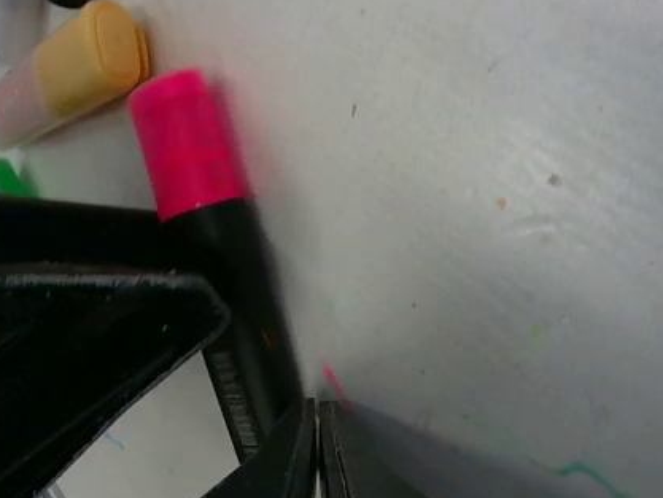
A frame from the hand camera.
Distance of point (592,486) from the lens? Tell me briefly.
Maybe 10.5 centimeters.
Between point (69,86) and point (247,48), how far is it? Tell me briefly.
~6.1 centimeters
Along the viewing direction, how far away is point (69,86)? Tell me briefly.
The camera is 17.7 centimeters from point (69,86).
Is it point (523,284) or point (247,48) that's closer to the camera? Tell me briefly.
Point (523,284), by the look of it.
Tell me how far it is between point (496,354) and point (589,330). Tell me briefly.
1.8 centimeters or so.
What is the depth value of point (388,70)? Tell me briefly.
That's 12.1 centimeters.
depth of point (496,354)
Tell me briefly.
About 11.5 centimeters.
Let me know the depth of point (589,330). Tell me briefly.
Its depth is about 10.2 centimeters.
